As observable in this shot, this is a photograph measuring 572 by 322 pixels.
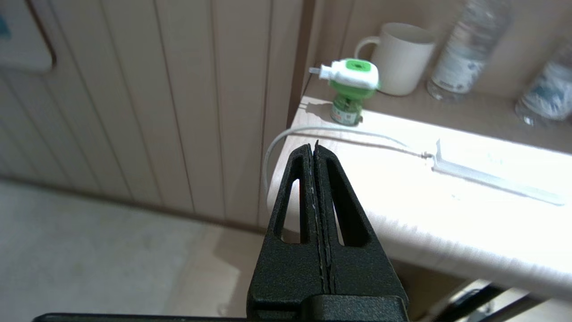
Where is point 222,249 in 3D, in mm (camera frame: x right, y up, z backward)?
(-256, -338, -1164)

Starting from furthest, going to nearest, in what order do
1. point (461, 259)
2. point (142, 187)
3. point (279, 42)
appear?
point (142, 187), point (279, 42), point (461, 259)

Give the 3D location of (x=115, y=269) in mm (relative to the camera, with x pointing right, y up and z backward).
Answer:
(-632, -383, -1063)

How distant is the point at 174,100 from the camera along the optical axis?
2.595 feet

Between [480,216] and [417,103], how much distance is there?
22.7 centimetres

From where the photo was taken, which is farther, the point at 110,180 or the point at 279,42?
the point at 110,180

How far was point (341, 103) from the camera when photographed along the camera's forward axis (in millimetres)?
417

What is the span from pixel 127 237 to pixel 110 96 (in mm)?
600

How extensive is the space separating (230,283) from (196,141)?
54.6 cm

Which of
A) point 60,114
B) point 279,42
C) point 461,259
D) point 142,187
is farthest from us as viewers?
point 142,187

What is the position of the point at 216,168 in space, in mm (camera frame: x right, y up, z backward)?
(-233, -12, -961)

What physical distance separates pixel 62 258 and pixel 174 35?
0.954m

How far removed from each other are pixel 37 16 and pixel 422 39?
0.859 meters

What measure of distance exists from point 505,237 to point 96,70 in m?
0.933

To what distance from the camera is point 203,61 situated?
69.3 cm

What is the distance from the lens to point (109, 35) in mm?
686

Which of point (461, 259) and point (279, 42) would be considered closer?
point (461, 259)

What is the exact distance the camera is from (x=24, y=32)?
712mm

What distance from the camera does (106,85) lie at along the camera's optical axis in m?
0.794

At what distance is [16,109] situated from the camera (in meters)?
0.928

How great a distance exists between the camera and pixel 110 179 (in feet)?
3.651

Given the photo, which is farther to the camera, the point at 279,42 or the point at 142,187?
the point at 142,187

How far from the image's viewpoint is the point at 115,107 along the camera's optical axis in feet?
2.777
